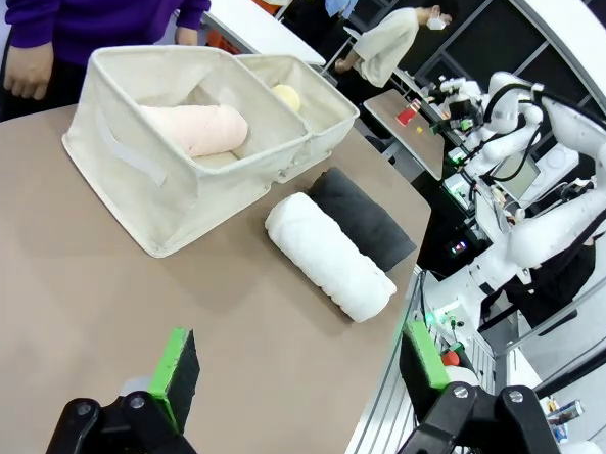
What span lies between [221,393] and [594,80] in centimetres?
461.5

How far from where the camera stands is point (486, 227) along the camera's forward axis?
2031mm

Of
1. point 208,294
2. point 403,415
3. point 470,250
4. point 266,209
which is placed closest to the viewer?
point 208,294

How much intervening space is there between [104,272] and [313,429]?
0.951 feet

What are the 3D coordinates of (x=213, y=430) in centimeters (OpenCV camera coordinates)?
(-8.6, 19.8, 31.6)

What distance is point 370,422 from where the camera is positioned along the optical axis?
0.63m

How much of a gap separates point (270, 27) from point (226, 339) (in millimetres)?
1428

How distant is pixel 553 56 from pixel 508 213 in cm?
241.7

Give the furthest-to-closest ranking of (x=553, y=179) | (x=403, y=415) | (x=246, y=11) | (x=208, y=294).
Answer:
(x=553, y=179) → (x=246, y=11) → (x=403, y=415) → (x=208, y=294)

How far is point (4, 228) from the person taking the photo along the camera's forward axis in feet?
0.96

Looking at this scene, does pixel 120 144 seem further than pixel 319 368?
No

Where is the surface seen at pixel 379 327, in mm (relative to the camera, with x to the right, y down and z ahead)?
(125, 162, 578)

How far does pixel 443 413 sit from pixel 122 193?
0.40m

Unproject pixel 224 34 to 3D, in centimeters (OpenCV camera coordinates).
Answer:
(-26.5, -65.9, 113.3)

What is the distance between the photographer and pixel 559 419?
863 millimetres

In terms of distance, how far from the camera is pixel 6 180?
0.32 m

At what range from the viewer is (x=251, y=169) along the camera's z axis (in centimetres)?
42.5

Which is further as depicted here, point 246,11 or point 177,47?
point 246,11

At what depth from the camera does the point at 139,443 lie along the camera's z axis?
0.09 m

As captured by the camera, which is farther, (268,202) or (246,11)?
(246,11)

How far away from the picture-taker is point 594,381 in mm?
1794

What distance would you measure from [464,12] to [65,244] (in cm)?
477.5

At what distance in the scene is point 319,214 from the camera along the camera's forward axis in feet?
1.72
